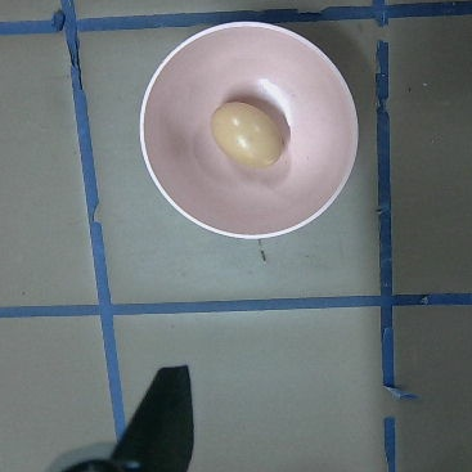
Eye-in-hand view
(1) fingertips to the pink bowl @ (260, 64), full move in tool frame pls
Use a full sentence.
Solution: In the end effector's frame, the offset from the fingertips to the pink bowl @ (260, 64) is 6.0 centimetres to the left, 10.3 centimetres up and 30.2 centimetres forward.
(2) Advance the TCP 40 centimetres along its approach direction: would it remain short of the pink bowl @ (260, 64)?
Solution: no
